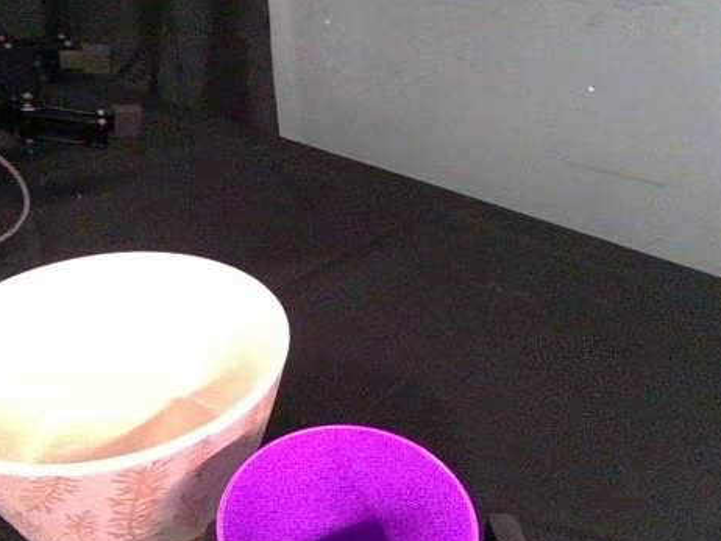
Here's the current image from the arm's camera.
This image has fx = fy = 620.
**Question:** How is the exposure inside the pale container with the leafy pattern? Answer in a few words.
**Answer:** Overexposed, nearly pure white

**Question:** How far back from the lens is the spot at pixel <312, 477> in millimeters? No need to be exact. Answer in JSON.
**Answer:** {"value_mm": 159}

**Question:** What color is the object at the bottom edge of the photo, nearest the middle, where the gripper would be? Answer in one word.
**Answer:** Purple

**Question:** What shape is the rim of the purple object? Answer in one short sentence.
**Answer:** The rim of the purple object is round.

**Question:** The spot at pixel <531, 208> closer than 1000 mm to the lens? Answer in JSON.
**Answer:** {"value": true}

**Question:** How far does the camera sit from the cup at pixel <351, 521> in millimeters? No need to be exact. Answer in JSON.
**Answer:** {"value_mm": 165}

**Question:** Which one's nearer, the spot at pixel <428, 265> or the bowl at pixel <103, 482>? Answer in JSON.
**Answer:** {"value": "bowl at pixel <103, 482>"}

